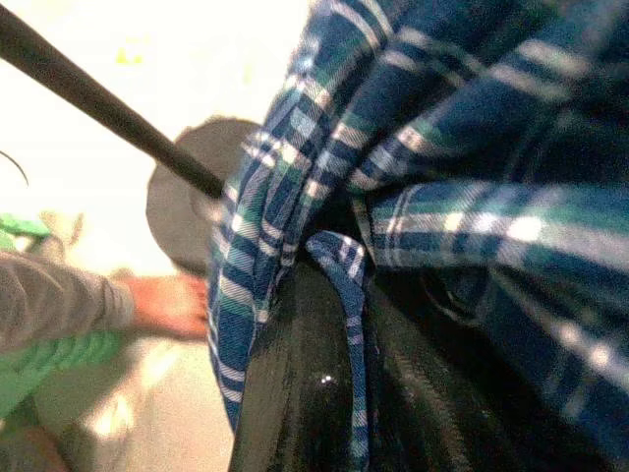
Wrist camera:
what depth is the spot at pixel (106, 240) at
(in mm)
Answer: 721
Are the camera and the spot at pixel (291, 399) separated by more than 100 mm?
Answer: nope
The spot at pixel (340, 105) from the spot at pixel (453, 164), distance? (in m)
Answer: 0.024
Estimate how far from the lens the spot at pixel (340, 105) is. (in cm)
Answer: 7.5
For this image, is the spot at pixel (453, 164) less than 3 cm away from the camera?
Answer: nope
